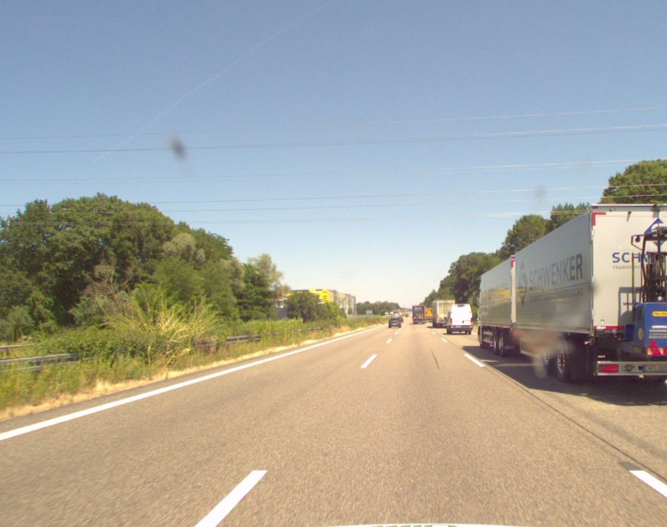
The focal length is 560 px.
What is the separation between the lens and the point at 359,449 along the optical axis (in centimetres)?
641

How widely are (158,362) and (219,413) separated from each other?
26.5 ft

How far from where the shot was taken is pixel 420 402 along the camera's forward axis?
9714mm

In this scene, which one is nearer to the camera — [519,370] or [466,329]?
[519,370]

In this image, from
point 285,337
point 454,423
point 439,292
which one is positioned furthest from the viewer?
point 439,292

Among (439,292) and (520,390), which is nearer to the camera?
(520,390)

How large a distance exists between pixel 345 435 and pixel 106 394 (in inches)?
280

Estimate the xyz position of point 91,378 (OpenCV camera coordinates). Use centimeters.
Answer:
(-544, 266, 1348)

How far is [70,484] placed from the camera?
18.1 ft

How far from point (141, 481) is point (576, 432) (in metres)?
5.21

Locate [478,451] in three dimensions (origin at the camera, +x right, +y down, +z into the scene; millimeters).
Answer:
(1656, 2097, 6027)

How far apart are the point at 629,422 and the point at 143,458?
628cm

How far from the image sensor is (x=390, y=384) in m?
12.8

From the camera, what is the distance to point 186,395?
38.9 feet

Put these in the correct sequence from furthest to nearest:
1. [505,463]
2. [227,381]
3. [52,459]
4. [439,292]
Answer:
[439,292] > [227,381] > [52,459] > [505,463]

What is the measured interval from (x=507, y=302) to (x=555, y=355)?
253 inches

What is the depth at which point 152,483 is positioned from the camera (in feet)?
17.7

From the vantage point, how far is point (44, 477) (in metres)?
5.71

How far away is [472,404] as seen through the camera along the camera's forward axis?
9492 mm

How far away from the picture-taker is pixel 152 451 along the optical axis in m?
6.71

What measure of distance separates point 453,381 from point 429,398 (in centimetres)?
316

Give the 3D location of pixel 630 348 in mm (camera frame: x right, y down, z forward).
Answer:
(5450, 1513, 9509)

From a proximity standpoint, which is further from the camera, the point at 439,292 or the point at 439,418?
the point at 439,292
